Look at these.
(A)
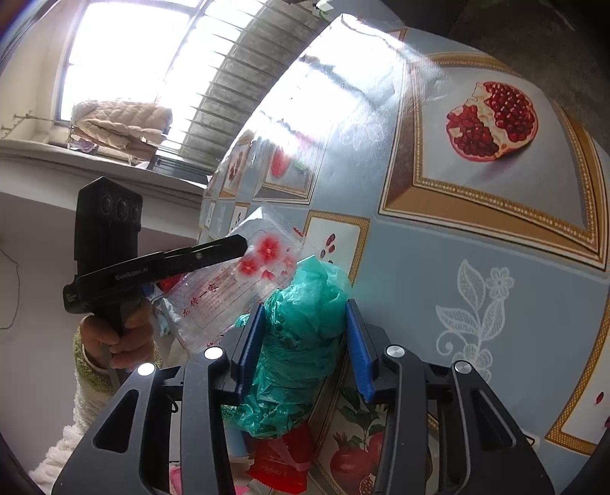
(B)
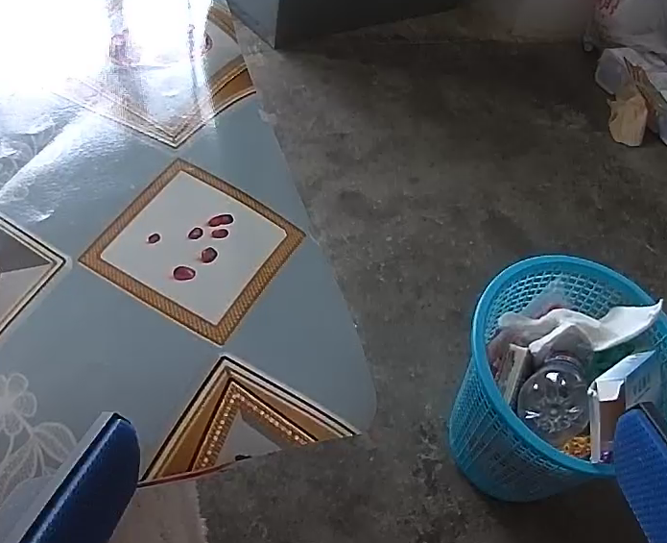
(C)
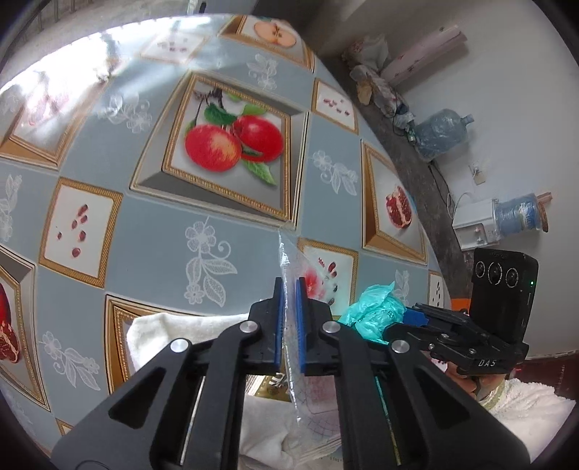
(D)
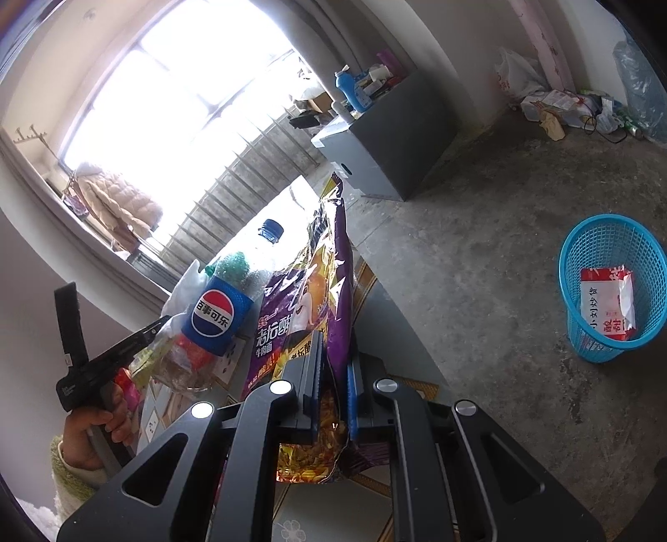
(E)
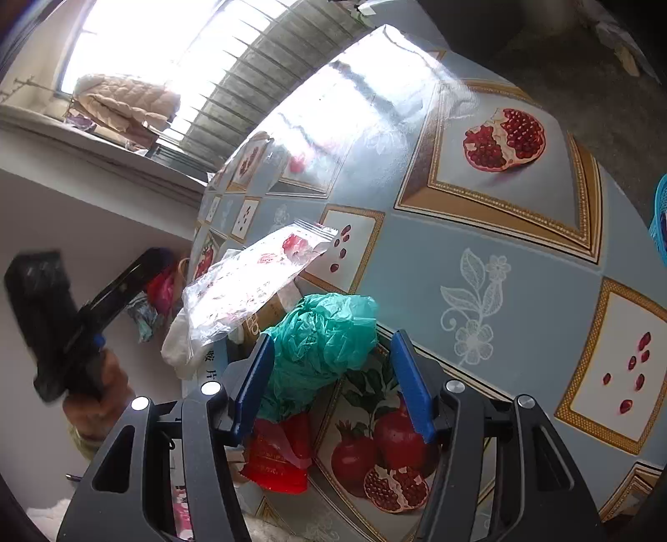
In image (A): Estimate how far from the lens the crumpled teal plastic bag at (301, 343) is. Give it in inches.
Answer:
4.1 in.
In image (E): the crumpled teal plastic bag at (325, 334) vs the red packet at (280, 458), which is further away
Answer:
The red packet.
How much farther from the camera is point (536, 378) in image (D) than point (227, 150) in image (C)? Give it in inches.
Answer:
8.5 in.
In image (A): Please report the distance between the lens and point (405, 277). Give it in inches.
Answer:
4.4 in.
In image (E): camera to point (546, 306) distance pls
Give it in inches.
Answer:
3.4 in.
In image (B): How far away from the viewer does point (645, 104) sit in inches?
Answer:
45.3 in.
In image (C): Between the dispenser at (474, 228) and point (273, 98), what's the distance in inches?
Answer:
65.8 in.
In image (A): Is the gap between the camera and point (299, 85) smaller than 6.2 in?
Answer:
No.
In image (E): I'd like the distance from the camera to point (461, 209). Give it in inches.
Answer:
5.1 in.
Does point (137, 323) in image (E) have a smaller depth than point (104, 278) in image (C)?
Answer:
No.
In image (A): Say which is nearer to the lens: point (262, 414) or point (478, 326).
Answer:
Point (478, 326).
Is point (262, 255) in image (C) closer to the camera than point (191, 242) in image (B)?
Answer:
Yes.
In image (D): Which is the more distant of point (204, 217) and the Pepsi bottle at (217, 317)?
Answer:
Point (204, 217).
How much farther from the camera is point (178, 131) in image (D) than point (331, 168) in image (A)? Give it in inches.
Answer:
62.4 in.
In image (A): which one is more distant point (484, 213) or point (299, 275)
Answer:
Point (299, 275).
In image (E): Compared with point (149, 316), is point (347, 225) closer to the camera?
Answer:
Yes.
